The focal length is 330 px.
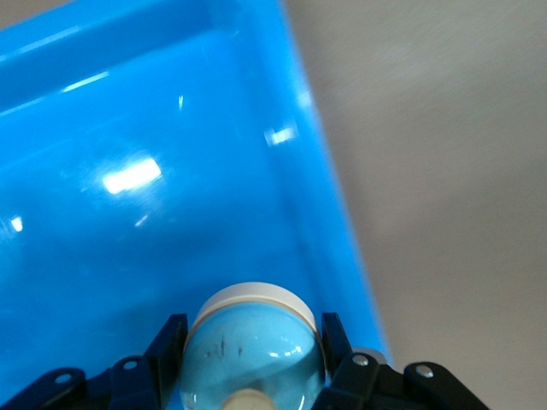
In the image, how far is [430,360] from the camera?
0.21 metres

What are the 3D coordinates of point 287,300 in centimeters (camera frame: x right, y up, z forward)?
(0.5, -3.8, 13.2)

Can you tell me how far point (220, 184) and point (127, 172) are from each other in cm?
5.8

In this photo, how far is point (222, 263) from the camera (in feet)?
0.67

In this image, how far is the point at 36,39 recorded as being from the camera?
160 mm

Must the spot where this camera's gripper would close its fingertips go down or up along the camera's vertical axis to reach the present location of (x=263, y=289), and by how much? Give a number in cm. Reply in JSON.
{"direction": "up", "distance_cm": 2.6}

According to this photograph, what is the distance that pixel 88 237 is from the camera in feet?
0.68

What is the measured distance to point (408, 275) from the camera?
203 millimetres

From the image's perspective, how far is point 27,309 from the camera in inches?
8.67

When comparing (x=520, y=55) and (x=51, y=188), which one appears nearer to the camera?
(x=520, y=55)

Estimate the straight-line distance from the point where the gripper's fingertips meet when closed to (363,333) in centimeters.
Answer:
6.3

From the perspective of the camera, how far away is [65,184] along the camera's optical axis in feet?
0.67

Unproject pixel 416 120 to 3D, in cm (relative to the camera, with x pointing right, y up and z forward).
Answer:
(8.1, 4.9, 18.9)

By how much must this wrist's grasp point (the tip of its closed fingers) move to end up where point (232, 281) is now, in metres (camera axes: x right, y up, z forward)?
(-0.016, 0.013, 0.043)

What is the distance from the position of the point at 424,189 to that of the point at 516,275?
7.9 centimetres

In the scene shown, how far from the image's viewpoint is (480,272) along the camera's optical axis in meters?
0.20

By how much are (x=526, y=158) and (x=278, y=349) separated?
7.06 inches

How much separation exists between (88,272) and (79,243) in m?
0.02

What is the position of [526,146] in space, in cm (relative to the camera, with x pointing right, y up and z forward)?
(14.4, 3.4, 18.8)

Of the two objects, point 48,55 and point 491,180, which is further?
point 491,180

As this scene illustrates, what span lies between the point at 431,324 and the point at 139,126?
217 mm

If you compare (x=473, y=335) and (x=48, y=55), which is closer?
(x=48, y=55)

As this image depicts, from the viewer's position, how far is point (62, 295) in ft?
0.71

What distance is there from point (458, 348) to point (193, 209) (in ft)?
0.62

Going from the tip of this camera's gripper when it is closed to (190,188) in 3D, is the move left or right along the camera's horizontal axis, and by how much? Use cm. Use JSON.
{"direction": "left", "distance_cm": 4.0}
